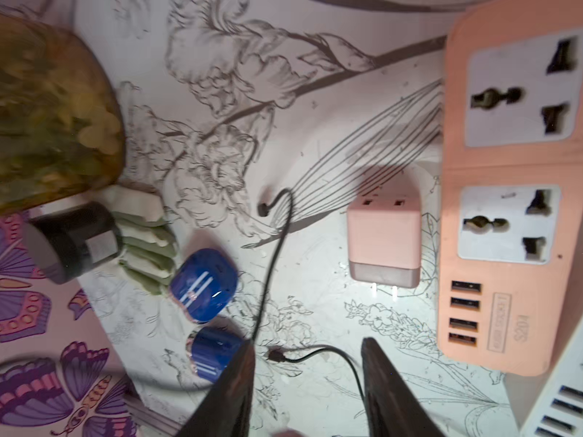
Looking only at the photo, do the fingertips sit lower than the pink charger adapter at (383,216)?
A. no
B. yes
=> B
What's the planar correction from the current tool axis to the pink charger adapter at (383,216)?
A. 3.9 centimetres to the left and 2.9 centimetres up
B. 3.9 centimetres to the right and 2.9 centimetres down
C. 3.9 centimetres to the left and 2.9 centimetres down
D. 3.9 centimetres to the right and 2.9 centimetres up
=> D
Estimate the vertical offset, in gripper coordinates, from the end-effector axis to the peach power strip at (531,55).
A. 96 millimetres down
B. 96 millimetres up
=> B
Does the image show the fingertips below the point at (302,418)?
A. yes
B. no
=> B
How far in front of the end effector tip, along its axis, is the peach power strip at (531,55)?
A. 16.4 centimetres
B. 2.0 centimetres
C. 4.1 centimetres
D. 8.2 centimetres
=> C
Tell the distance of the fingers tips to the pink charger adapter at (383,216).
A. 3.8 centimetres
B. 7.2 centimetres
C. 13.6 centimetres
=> B
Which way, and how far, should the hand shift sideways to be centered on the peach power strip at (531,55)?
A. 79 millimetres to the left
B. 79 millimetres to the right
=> B
